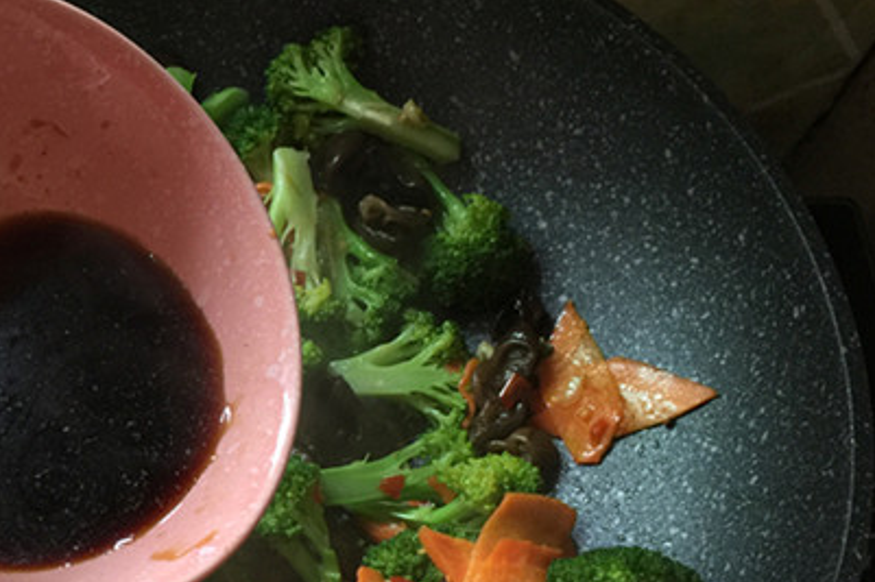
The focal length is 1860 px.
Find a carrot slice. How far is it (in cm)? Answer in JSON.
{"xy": [579, 391], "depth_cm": 49.0}
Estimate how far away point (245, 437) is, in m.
0.374
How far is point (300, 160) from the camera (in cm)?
49.3
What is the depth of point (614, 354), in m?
0.498
